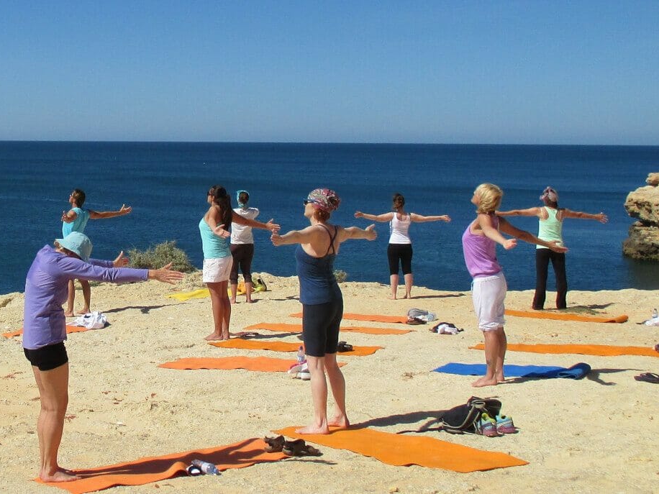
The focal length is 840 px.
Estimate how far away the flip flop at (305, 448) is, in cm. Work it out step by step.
Opposite edges: (283, 450), (319, 450)
True span ≈ 27.3 cm
Span in pixels = 319 - 283 = 36 px
Distance from the camera = focal length * true span / span in pixels = 840 * 27.3 / 36 = 637.0 cm
